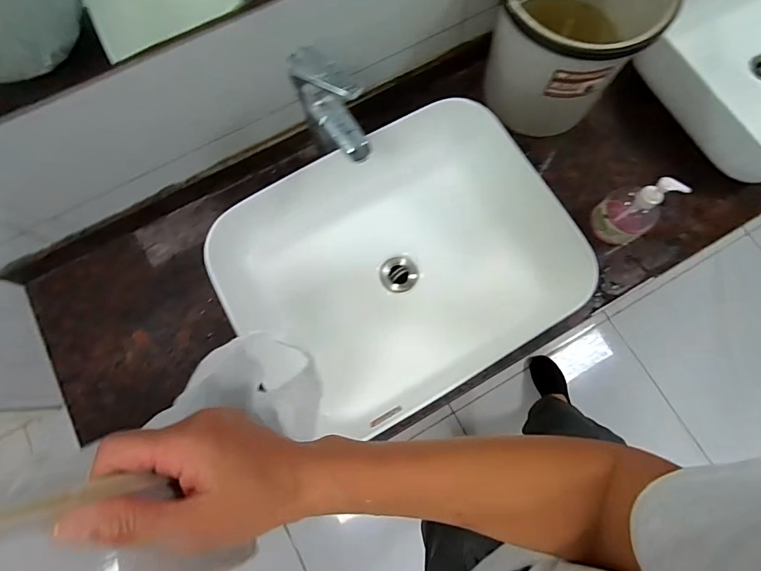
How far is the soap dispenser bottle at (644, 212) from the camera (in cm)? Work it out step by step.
Edge pixels: (596, 238), (673, 177)
Physical size ~ 16.3 cm
Size in the image = sqrt((673 - 596)**2 + (238 - 177)**2) = 98 px
Focal length ~ 430 px
Depth = focal length * physical size / size in the image = 430 * 16.3 / 98 = 71.5 cm
